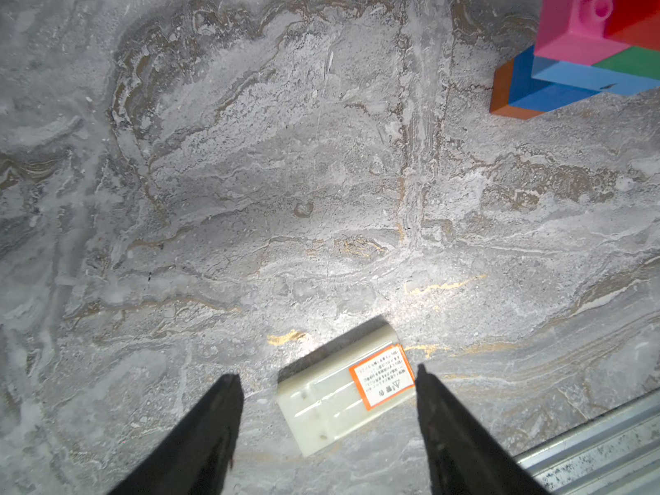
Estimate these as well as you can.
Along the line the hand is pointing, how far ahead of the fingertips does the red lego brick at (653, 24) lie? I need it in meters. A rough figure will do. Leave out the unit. 0.07
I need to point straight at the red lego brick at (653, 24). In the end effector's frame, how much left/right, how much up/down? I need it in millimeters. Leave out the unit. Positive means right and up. 127, 108
